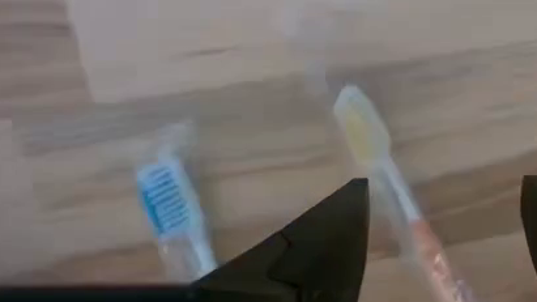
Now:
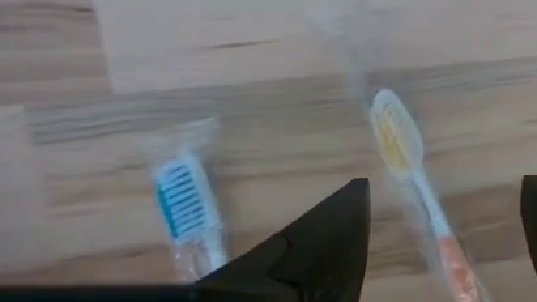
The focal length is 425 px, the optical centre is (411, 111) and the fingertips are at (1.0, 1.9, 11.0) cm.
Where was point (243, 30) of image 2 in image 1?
[212, 38]
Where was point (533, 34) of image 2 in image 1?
[489, 26]
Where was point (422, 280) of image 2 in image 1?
[395, 263]
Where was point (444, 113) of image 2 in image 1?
[407, 104]
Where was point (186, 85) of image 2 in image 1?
[162, 92]
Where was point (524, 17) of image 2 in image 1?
[479, 10]
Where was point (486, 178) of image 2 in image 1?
[452, 164]
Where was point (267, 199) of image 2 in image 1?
[247, 194]
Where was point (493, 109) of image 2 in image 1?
[454, 98]
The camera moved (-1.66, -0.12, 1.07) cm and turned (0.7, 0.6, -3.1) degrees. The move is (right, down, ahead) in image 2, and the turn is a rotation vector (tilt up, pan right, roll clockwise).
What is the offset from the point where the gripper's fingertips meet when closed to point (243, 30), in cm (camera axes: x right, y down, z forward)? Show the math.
In image 1: (212, 38)
Lens distortion: small
Corrected for the turn = (212, 38) rotated by (-0.7, -0.6, 3.1) degrees = (211, 32)
Shift in x = 211 - 243 = -32 px
Pixels from centre = 211 - 411 = -200 px
Depth = (focal length * move right - pixels from centre * move ahead) / shift = (425 * (-1.66) - (-200) * 1.07) / (-32) = (-705.5 - (-214)) / (-32) = -491.5 / (-32) = 15.4 cm
Right of the camera = (x - centre x) * depth / focal length = (243 - 411) * 15.4 / 425 = -6.1 cm
Down from the camera = (y - centre y) * depth / focal length = (30 - 111) * 15.4 / 425 = -2.9 cm
From the fingertips = (right, down, depth) - fingertips = (-6.1, -2.9, 15.4) - (1.0, 1.9, 11.0) = (-7.1, -4.8, 4.4) cm
Between the fingers? no
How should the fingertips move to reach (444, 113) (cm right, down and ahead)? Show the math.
In image 1: (407, 104)
Lens distortion: small
Corrected for the turn = (407, 104) rotated by (-0.7, -0.6, 3.1) degrees = (403, 109)
Shift in x = 403 - 444 = -41 px
Pixels from centre = 403 - 411 = -8 px
Depth = (focal length * move right - pixels from centre * move ahead) / shift = (425 * (-1.66) - (-8) * 1.07) / (-41) = (-705.5 - (-8.56)) / (-41) = -696.94 / (-41) = 17.0 cm
Right of the camera = (x - centre x) * depth / focal length = (444 - 411) * 17.0 / 425 = 1.3 cm
Down from the camera = (y - centre y) * depth / focal length = (113 - 111) * 17.0 / 425 = 0.1 cm
From the fingertips = (right, down, depth) - fingertips = (1.3, 0.1, 17.0) - (1.0, 1.9, 11.0) = (0.3, -1.8, 6.0) cm
Between the fingers? no
